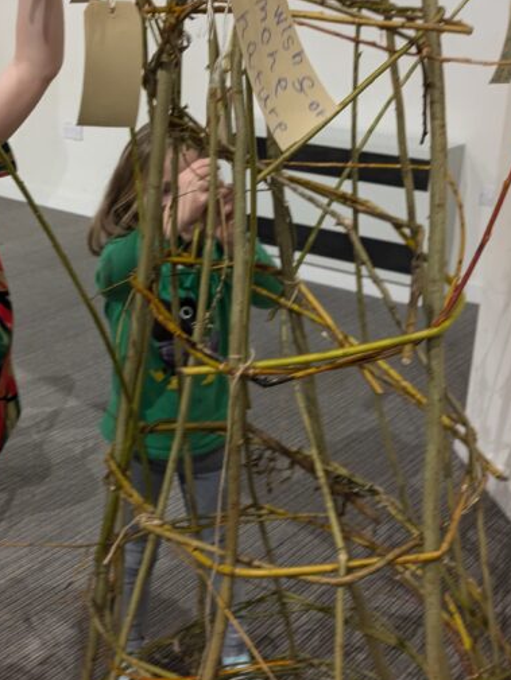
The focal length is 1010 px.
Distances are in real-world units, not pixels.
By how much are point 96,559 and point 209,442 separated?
0.40 meters

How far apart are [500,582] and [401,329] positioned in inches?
41.1

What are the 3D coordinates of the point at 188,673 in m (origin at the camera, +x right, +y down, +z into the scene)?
(-0.10, 0.51, 1.53)

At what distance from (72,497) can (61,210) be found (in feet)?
8.29

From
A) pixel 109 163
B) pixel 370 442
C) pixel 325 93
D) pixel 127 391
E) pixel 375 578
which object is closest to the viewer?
pixel 325 93

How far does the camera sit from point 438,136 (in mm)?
840

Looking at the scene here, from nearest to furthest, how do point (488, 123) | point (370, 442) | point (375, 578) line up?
point (375, 578)
point (370, 442)
point (488, 123)

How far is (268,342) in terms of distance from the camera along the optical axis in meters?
3.02

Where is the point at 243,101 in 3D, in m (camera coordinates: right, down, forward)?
(-0.01, -0.21, 0.87)

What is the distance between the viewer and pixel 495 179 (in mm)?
3192

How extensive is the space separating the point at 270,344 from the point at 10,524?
3.73ft

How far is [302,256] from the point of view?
108 centimetres

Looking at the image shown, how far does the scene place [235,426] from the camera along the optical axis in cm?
88

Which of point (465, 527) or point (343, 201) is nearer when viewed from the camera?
point (343, 201)

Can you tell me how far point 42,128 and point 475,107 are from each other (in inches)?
79.8

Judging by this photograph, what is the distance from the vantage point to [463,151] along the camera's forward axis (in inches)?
133

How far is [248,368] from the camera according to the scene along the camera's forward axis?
806mm

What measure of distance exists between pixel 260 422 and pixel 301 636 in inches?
32.3

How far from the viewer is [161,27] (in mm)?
909

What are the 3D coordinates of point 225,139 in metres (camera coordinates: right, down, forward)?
(-0.03, -0.21, 1.03)

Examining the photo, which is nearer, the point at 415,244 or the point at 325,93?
the point at 325,93

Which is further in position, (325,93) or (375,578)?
(375,578)

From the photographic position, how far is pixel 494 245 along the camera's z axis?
2.29m
